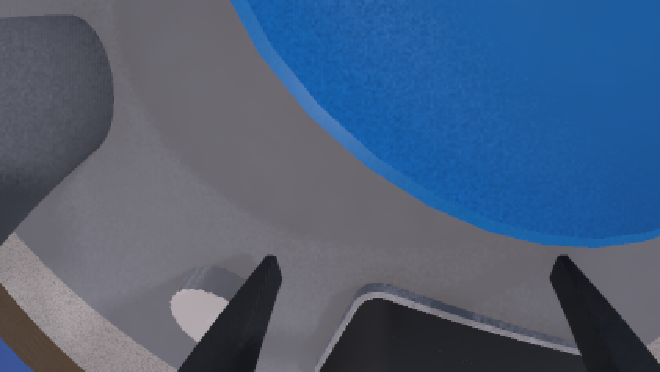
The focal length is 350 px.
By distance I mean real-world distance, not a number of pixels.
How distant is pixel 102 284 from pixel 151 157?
0.342 feet

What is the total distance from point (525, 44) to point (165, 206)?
13.8cm

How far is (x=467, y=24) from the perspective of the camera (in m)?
0.079

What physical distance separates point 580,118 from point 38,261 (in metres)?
0.299

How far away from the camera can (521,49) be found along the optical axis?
0.080 m

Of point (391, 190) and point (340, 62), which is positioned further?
point (391, 190)

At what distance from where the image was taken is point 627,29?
0.223 ft

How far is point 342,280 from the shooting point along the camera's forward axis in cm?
13.3

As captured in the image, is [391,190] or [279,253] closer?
[391,190]

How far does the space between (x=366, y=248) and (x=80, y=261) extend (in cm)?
16.5

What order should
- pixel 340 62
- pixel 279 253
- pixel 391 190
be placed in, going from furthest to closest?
pixel 279 253 > pixel 391 190 > pixel 340 62

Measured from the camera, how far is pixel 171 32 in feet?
0.329

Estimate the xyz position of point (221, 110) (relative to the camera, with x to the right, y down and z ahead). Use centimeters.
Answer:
(-3.6, -2.4, 11.0)

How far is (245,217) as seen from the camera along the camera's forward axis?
0.418 ft

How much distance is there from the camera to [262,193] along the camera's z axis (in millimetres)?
121

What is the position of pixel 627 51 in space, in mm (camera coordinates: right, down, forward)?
(84, -42, 71)

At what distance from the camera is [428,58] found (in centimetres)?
7.9
